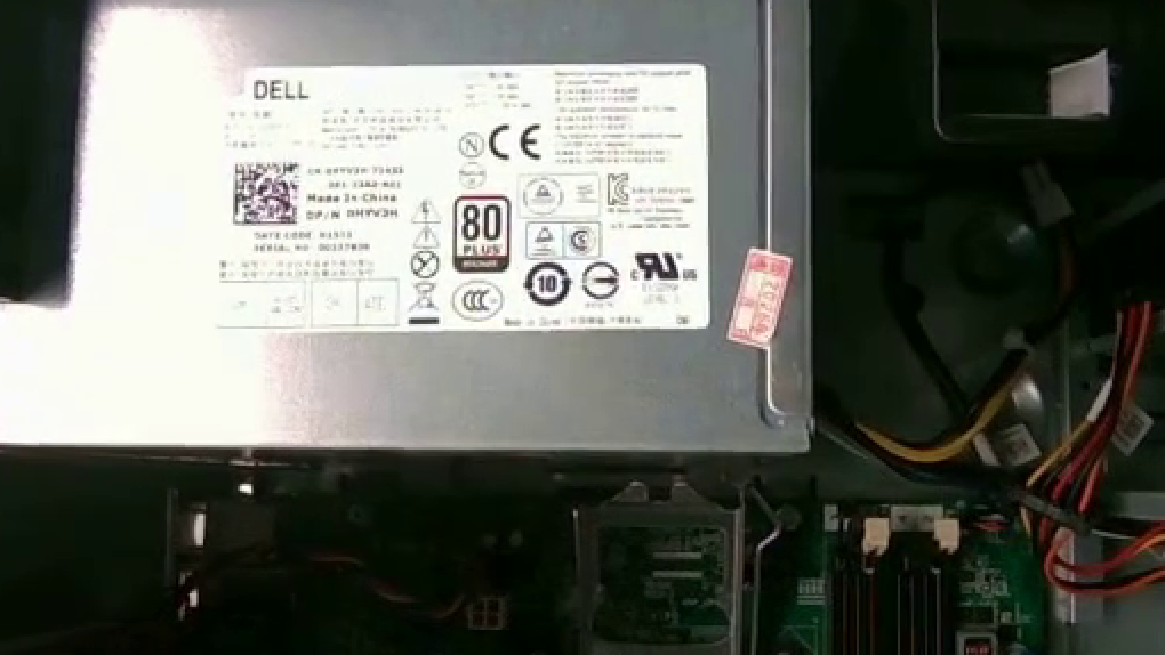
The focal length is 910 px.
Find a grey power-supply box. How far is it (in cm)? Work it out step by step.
Pixel: (476, 199)
Edge pixels: (71, 201), (807, 201)
Size in the image = 807 − 71 = 736 px
True size ≈ 11.5 cm
Distance = focal length × true size ÷ size in the image = 910 × 11.5 ÷ 736 = 14.2 cm
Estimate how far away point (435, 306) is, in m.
0.140
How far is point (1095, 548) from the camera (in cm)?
27.5
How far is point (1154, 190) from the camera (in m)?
0.247
